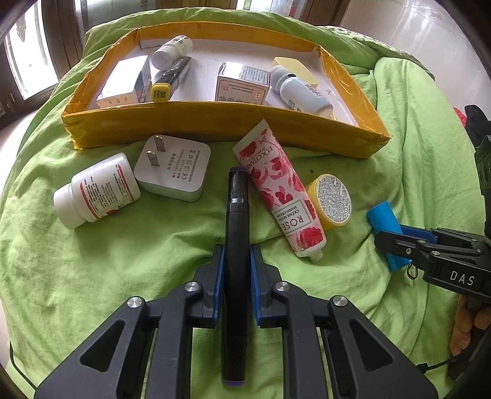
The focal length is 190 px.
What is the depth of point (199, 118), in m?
0.117
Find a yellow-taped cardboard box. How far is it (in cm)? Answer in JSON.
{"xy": [215, 129], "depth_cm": 12.9}
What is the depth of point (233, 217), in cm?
11.5
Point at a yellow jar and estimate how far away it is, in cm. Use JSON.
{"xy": [331, 201], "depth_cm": 12.0}
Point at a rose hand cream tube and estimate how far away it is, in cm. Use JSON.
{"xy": [279, 190], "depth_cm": 12.0}
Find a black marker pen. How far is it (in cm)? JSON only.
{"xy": [235, 215], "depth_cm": 11.5}
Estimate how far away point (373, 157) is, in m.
0.186
